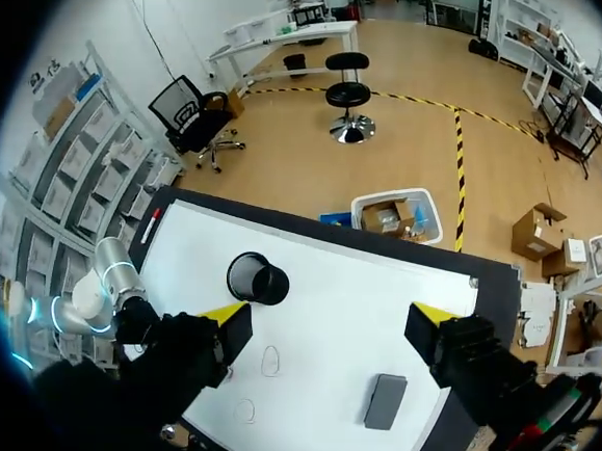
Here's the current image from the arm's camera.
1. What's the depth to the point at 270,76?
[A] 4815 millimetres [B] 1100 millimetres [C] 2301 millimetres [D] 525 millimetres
C
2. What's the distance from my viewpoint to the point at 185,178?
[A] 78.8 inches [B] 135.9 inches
A
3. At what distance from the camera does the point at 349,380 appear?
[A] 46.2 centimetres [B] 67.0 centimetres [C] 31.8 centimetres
C
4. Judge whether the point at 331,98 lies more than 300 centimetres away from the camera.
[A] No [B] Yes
A
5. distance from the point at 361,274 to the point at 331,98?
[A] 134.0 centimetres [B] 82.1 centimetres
A
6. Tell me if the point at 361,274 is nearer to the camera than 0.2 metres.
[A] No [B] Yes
A
